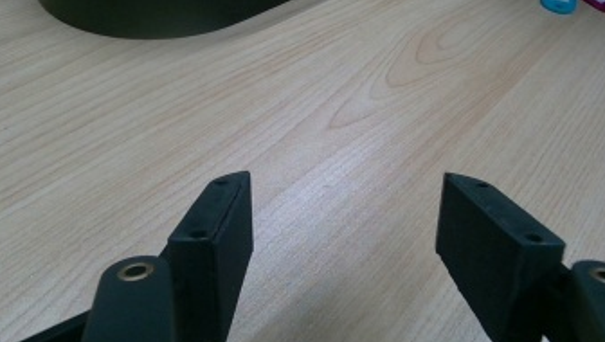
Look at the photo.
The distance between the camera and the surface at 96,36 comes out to 211 mm.
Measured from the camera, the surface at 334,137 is 176 mm away.
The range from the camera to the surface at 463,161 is 173 mm.
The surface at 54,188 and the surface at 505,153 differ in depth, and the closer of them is the surface at 54,188.
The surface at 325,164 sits 165 mm from the camera.
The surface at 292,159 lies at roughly 166 mm from the camera.
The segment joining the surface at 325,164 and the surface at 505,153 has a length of 84 mm.
